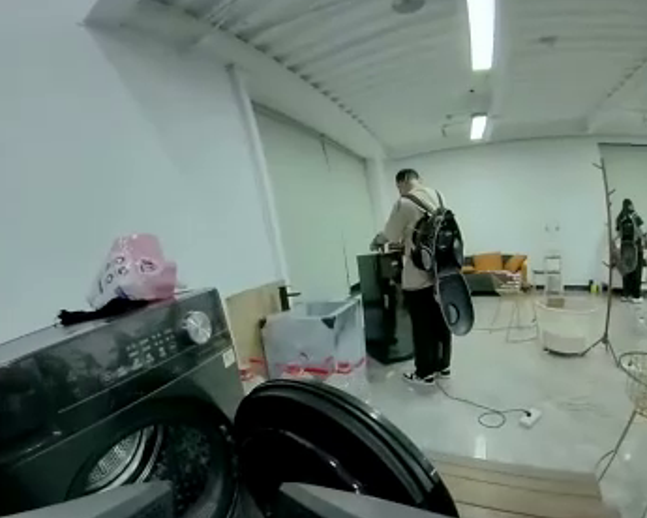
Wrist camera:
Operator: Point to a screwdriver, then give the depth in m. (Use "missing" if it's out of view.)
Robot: missing
Operator: Distance of the door @ (353, 440) from the lens, in m? A rough figure will do. (Use "missing" if it's out of view.)
Robot: 0.3
Operator: Given the spot at pixel (62, 477) and the spot at pixel (267, 263), return the one farther from the camera.
Robot: spot at pixel (267, 263)
